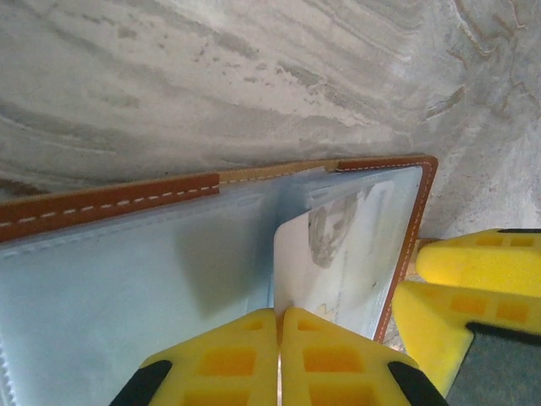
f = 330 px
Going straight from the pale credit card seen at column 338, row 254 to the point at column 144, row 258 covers 63 mm.
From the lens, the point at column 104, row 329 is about 72 mm away.
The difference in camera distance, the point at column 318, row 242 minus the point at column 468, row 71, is -31 mm.
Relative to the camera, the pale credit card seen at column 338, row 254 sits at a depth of 110 mm.
